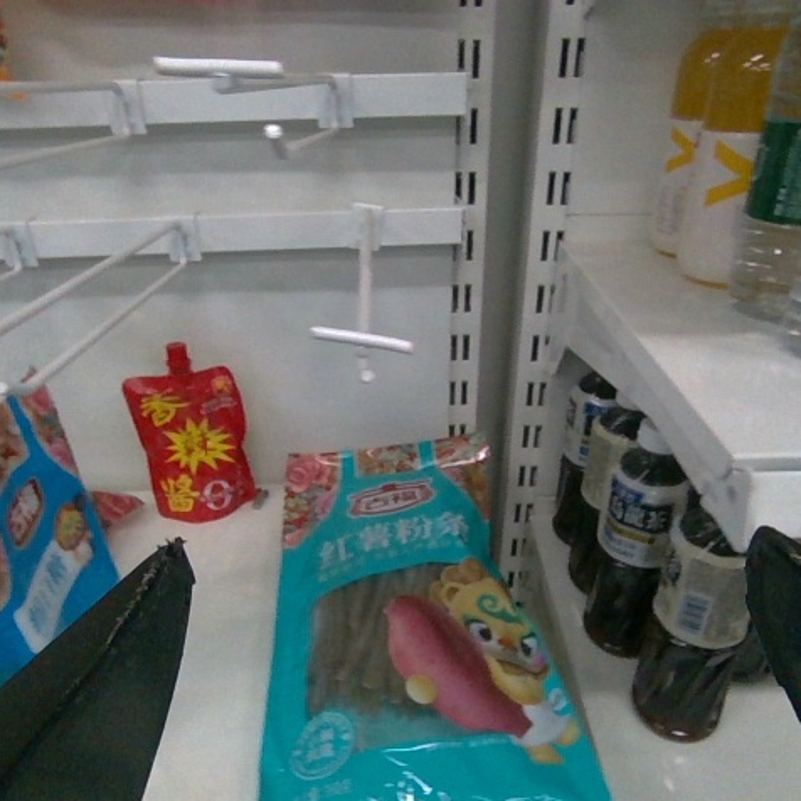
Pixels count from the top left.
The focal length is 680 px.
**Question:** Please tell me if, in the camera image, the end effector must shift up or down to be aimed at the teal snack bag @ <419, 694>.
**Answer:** Down

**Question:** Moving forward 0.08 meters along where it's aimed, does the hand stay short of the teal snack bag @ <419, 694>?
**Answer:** Yes

